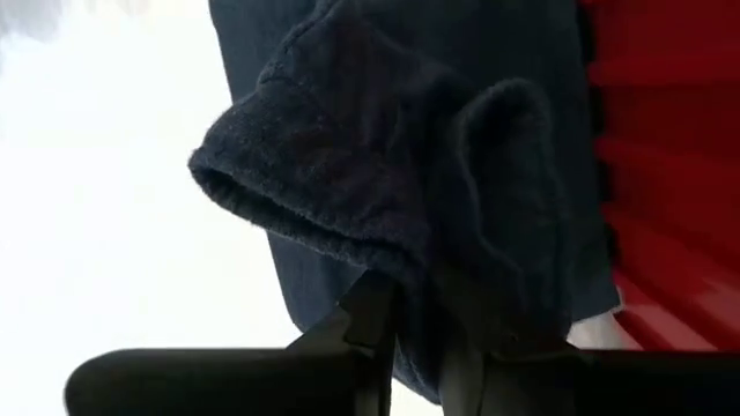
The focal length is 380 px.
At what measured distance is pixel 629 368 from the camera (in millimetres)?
34

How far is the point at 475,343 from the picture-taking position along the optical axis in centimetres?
6.4

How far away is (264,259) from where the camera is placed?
8.81 inches

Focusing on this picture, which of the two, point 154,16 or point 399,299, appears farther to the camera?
point 154,16

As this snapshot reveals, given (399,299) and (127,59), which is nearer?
(399,299)

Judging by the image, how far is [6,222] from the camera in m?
0.220

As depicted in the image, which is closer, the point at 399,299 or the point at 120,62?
the point at 399,299

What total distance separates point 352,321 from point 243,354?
0.107ft

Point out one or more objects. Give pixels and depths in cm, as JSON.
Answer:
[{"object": "navy cloth", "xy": [422, 277], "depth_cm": 9.3}]

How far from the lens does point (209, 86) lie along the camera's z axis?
7.87 inches

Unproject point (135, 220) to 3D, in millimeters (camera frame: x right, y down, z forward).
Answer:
(-138, 6, 219)

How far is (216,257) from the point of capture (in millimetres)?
224

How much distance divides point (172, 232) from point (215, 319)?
6.0 centimetres

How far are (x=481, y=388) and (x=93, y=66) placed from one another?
9.45 inches

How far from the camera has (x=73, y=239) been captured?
0.728 ft

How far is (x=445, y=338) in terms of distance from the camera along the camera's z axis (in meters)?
0.083

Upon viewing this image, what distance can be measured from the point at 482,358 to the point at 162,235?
0.213m

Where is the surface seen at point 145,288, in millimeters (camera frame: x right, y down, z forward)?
(-139, 49, 229)
